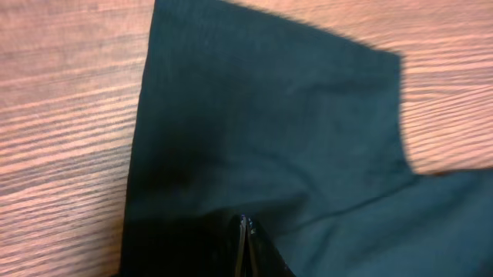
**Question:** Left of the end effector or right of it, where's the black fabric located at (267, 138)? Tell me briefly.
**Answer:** Right!

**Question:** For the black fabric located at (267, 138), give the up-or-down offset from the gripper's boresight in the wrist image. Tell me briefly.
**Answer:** Move 0.1 in up.

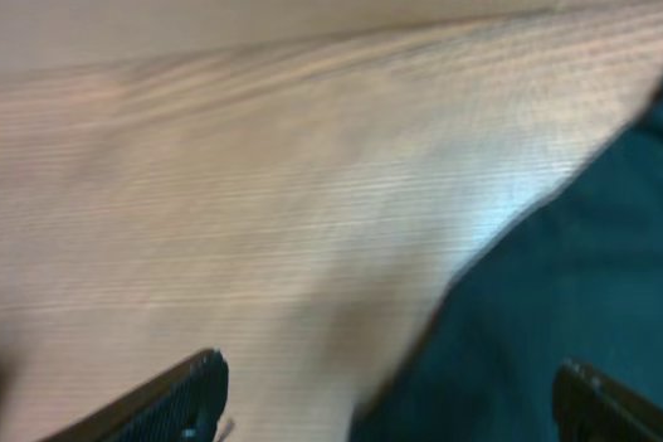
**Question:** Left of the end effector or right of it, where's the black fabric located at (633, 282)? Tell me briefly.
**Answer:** Right!

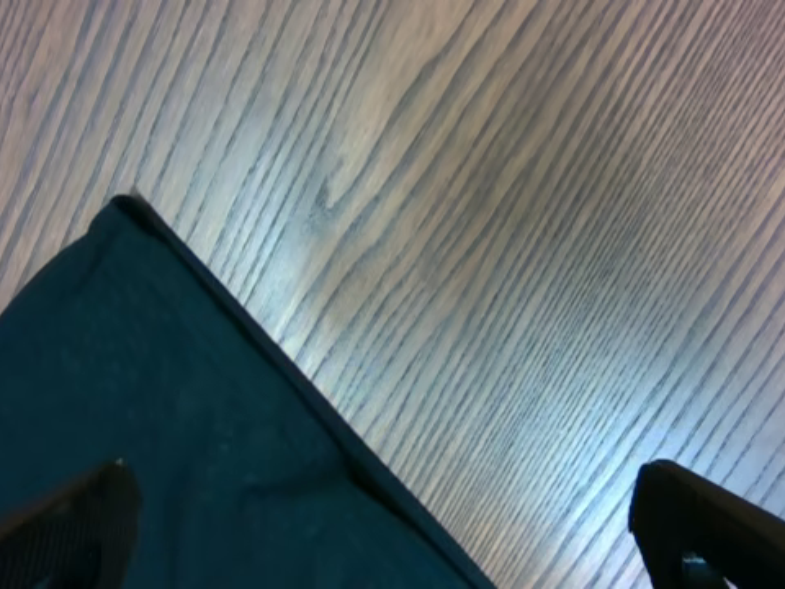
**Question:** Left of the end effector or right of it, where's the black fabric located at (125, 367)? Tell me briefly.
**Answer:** Left!

